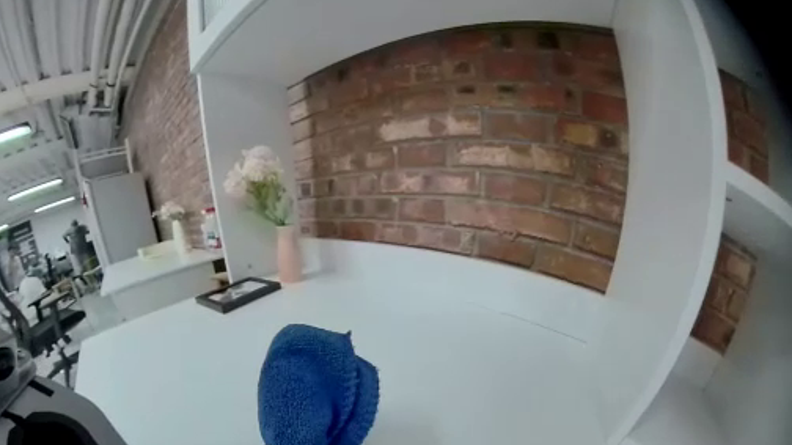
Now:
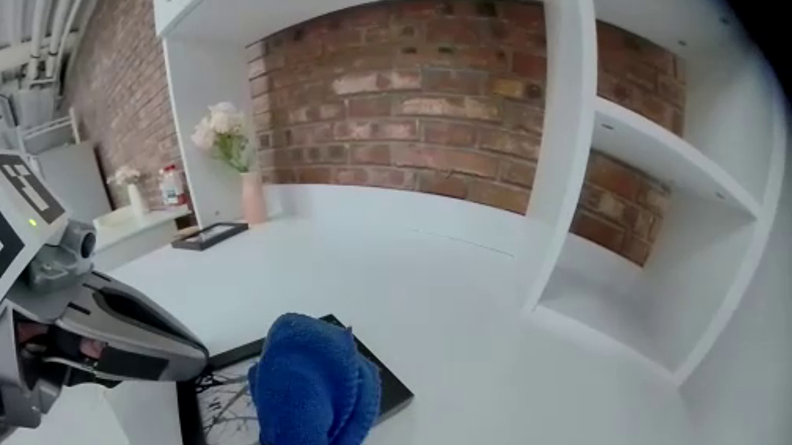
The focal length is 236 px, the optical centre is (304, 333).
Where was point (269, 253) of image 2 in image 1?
hidden
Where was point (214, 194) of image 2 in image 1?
[248, 245]
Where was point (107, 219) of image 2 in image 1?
[150, 250]
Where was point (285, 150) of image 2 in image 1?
[326, 200]
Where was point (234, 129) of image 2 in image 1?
[269, 178]
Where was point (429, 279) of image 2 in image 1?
[498, 391]
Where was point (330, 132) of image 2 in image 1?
[377, 184]
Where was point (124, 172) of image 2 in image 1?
[169, 207]
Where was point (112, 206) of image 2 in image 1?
[158, 238]
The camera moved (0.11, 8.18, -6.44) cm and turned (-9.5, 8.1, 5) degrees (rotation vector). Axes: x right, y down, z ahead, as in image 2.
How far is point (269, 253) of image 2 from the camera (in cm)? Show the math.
Match in image 1: hidden, so can't triangulate
Depth by eye ≈ 40.1 cm
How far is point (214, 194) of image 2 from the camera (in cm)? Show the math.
Match in image 1: (248, 245)
Lens distortion: too large to triangulate
Depth by eye ≈ 55.0 cm
